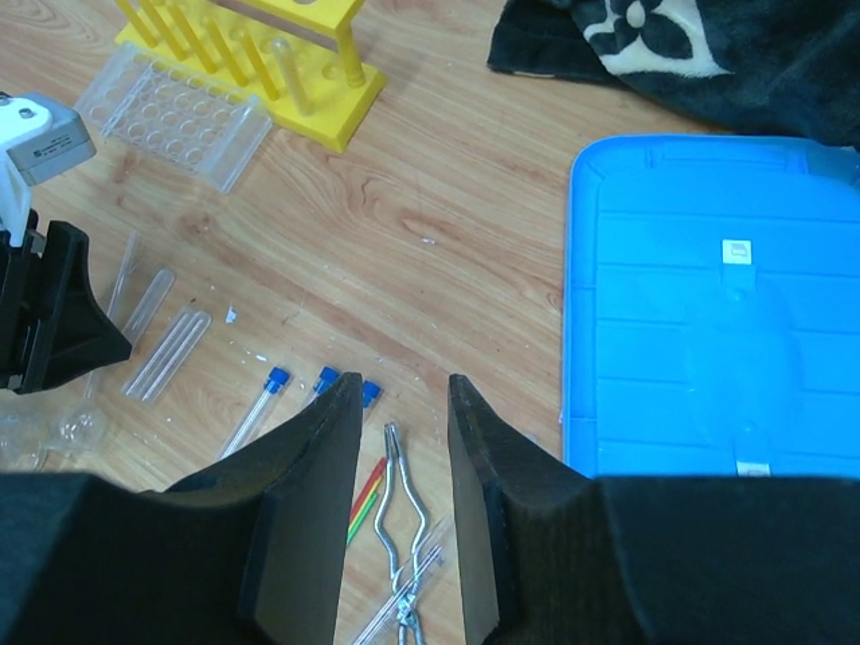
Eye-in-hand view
does the test tube at (278, 376) fall within 24 inches of gripper tips
A: No B: Yes
Answer:
B
How far does the yellow holed tube rack at (317, 90) sit to either side of the jaws?
A: 3.2 inches to the right B: 3.2 inches to the left
Answer:
B
Forward gap along the gripper's axis between gripper tips and the yellow holed tube rack at (317, 90)?
A: 13.3 inches B: 6.1 inches
Answer:
A
